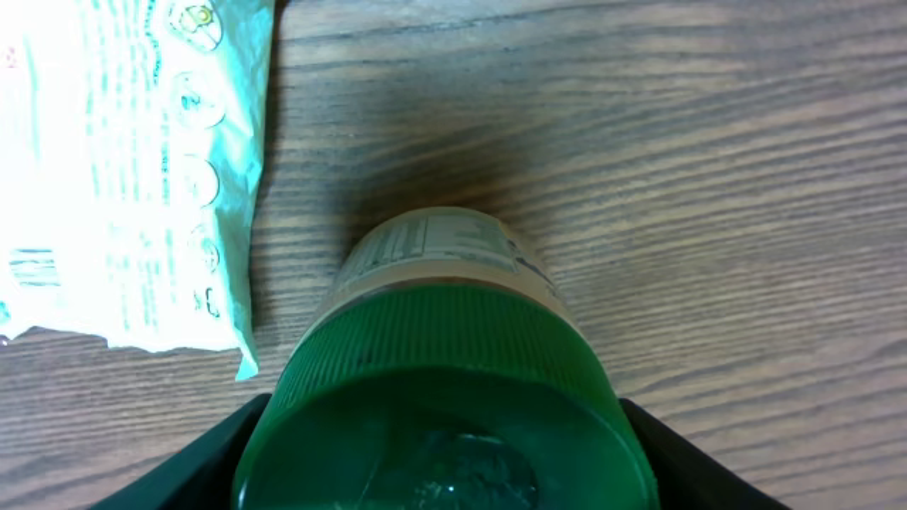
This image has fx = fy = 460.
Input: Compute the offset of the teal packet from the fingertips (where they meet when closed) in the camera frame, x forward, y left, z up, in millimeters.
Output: (8, 71, 75)
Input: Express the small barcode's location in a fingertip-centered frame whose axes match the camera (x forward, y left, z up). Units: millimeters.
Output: (23, 108, 32)
